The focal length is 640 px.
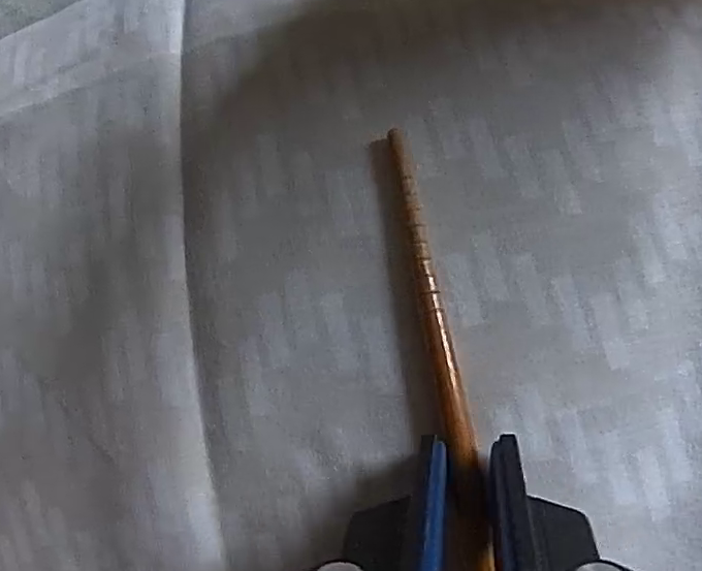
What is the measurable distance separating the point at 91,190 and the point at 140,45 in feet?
0.143

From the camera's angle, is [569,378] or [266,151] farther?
[266,151]

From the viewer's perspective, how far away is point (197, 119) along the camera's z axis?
0.512ft

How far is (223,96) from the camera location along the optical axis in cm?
15.6

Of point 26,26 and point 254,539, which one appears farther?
point 26,26

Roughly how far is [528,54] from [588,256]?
5.4cm

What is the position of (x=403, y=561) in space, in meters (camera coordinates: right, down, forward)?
(0.007, 0.041, 0.087)

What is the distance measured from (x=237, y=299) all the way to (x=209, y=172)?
0.033 meters

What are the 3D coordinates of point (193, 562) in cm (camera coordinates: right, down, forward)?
(-3.8, 6.2, 13.2)

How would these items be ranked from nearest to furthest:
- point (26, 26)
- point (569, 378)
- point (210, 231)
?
point (569, 378)
point (210, 231)
point (26, 26)

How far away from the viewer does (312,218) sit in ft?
0.475

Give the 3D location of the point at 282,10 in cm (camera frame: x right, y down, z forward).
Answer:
(-2.1, -7.3, 16.0)

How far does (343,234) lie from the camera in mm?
143

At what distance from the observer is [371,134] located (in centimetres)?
14.7

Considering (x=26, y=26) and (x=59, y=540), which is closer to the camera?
(x=59, y=540)

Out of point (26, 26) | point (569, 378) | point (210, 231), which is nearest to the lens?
point (569, 378)

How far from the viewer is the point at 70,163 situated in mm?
161

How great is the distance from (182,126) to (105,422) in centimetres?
7.5

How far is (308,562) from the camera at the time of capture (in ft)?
0.420

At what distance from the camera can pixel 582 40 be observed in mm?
144

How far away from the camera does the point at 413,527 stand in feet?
0.312

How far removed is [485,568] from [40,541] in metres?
0.110
